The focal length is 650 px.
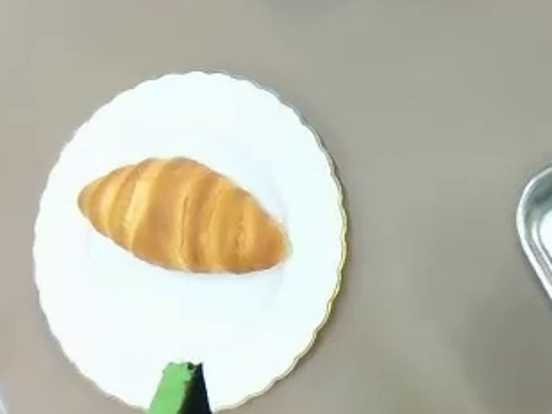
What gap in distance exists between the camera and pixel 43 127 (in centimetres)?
47.9

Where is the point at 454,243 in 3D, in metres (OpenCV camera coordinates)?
(0.105, 0.022, 0.370)

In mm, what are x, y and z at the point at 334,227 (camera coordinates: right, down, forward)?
(35, 12, 380)

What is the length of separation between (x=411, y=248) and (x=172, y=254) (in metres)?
0.144

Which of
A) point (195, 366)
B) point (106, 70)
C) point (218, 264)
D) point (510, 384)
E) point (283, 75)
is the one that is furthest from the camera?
point (106, 70)

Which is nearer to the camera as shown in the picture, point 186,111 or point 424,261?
point 424,261

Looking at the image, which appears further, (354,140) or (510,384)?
(354,140)

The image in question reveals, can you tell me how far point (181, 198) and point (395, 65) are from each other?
0.522ft

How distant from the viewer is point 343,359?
1.242 feet

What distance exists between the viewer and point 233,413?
15.54 inches

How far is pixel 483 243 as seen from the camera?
36.5 cm

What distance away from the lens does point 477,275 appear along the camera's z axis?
362mm

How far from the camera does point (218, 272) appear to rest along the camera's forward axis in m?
0.391

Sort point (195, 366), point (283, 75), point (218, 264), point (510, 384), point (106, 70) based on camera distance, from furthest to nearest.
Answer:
point (106, 70) → point (283, 75) → point (218, 264) → point (510, 384) → point (195, 366)

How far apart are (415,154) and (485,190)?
4.8 cm

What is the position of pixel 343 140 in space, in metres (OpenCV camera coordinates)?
(0.042, -0.042, 0.402)

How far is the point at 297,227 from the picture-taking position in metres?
0.391

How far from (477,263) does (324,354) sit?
0.107 metres

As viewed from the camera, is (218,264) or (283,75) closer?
(218,264)

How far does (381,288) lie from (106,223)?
0.179 meters

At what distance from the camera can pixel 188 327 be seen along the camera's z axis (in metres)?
0.407

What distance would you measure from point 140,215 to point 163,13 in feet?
0.542

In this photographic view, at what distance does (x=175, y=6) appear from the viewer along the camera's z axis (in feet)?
1.505
